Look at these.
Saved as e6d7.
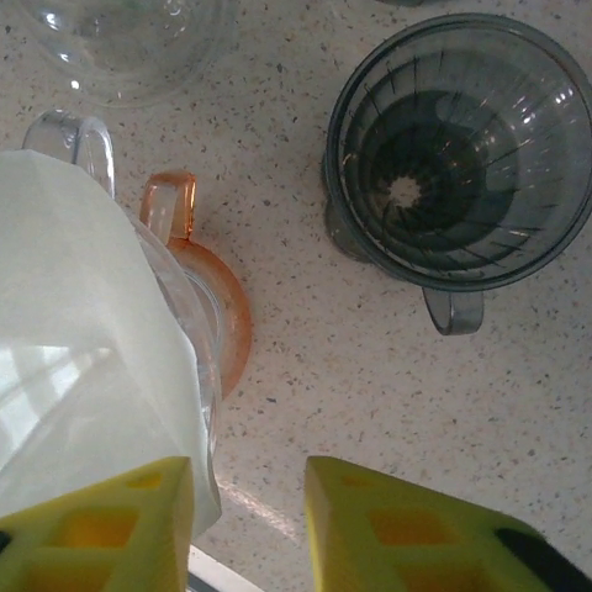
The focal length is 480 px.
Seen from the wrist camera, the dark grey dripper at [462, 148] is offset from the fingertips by 104 millimetres to the right.
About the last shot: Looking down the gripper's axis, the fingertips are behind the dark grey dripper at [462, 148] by 172 millimetres.
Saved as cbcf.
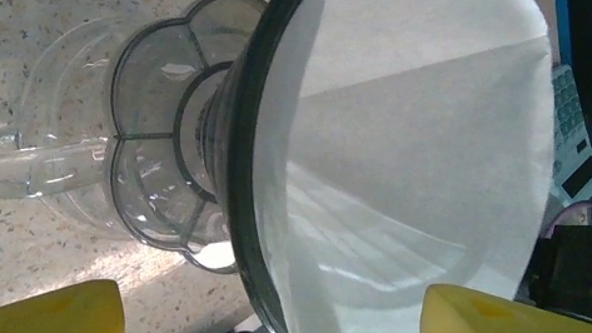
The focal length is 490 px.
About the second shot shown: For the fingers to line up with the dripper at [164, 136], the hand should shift 34 millimetres to the left.
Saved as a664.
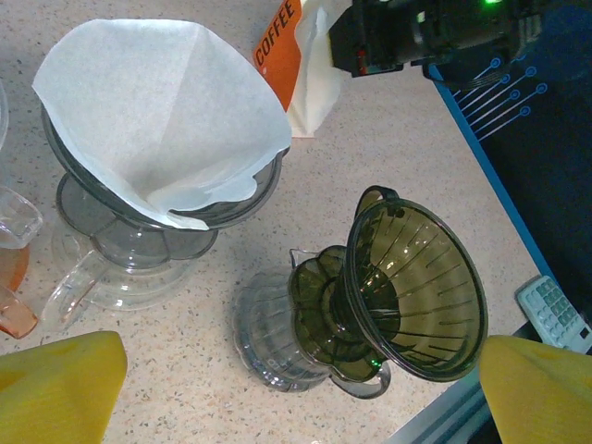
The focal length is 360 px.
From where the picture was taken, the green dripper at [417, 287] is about 249 millimetres away.
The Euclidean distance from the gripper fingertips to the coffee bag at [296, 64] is 371 millimetres.
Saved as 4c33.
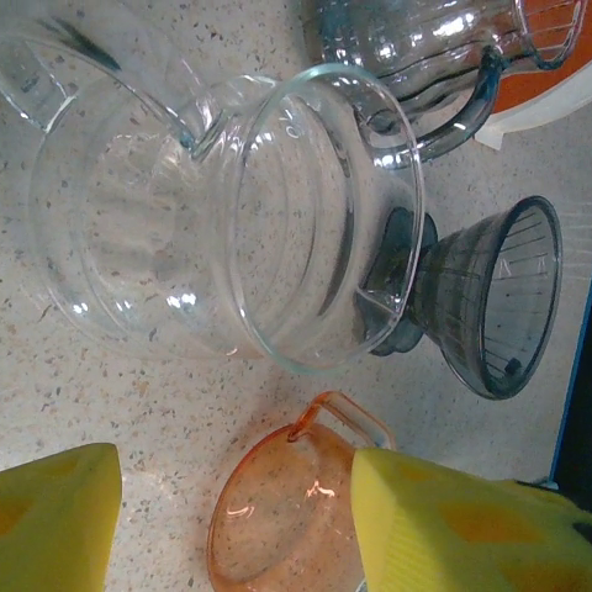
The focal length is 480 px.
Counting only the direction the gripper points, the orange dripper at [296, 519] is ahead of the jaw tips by 126 millimetres.
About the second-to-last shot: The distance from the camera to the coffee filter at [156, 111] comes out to 190 millimetres.
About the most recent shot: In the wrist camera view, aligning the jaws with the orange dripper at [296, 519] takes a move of 37 millimetres to the right and 176 millimetres down.
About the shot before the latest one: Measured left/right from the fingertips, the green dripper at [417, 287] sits 80 millimetres to the right.
